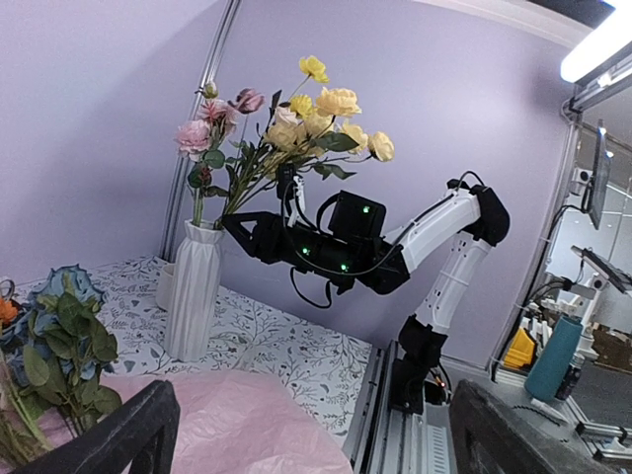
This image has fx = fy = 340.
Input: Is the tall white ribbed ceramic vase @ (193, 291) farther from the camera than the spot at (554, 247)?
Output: no
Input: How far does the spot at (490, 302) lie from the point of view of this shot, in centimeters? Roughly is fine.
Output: approximately 76 cm
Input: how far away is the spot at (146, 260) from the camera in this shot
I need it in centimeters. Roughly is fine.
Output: approximately 91 cm
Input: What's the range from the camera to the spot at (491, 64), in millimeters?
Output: approximately 703 mm
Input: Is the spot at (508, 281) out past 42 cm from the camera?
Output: yes
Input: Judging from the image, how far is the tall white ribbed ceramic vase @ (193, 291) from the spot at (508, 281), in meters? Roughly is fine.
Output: approximately 0.72 m
